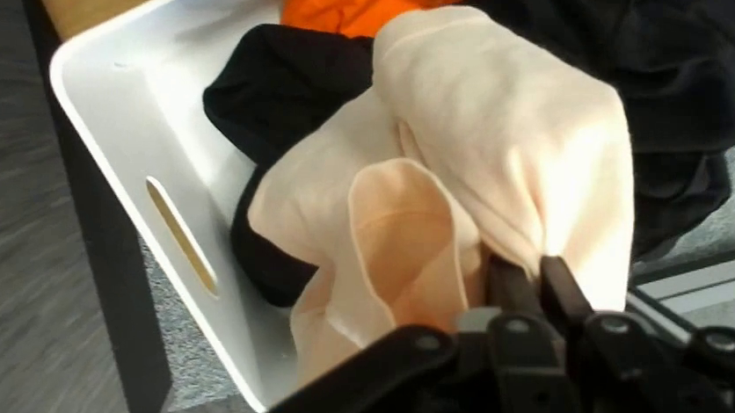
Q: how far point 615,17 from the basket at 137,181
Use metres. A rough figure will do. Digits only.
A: 0.34
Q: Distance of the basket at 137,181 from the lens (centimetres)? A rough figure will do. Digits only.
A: 46
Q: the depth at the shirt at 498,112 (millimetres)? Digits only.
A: 174
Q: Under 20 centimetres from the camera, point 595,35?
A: no
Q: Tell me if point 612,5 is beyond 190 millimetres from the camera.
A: yes
